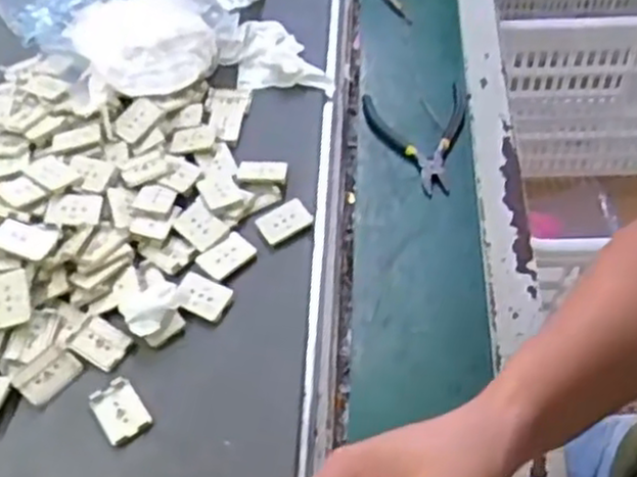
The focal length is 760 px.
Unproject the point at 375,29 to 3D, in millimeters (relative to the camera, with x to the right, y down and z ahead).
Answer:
(58, -212, 759)

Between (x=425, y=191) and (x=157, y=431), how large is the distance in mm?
287

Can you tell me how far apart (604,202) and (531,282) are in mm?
694

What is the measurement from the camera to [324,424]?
1.655 feet

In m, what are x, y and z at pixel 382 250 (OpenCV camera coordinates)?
(0.050, 0.010, 0.590)

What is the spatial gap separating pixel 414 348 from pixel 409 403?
4.2 centimetres

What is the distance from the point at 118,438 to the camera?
1.574 ft

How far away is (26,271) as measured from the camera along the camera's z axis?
528 millimetres

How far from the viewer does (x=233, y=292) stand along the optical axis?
1.744 ft

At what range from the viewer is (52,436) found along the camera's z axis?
48.6 cm

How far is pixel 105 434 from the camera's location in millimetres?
482

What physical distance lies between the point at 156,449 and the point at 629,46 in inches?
32.50

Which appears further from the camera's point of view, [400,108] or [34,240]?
[400,108]

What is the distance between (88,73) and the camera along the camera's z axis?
62.4 cm

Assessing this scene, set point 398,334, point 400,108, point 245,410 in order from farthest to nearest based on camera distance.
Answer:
1. point 400,108
2. point 398,334
3. point 245,410

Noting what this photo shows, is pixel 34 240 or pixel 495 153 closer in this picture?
pixel 34 240

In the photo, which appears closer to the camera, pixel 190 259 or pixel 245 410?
pixel 245 410

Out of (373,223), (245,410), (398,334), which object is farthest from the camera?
(373,223)

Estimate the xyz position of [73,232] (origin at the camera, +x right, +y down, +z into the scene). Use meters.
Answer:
(-0.175, -0.005, 0.556)

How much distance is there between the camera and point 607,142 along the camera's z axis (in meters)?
1.128

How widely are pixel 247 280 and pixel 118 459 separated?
0.145 metres

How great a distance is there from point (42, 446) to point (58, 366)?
51 mm

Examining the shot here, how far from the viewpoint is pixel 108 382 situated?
1.641ft
